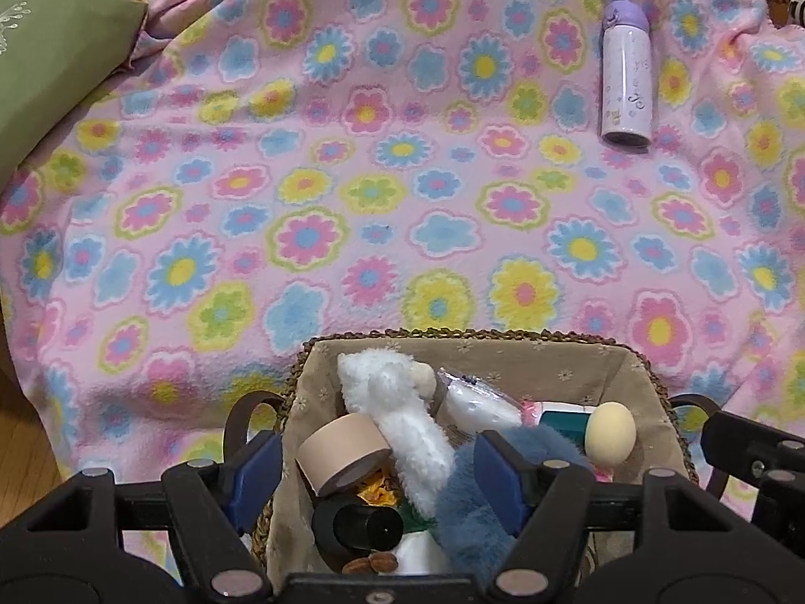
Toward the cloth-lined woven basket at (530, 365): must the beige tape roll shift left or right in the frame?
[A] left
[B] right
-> [B] right
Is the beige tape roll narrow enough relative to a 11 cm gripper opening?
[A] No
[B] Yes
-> [B] Yes
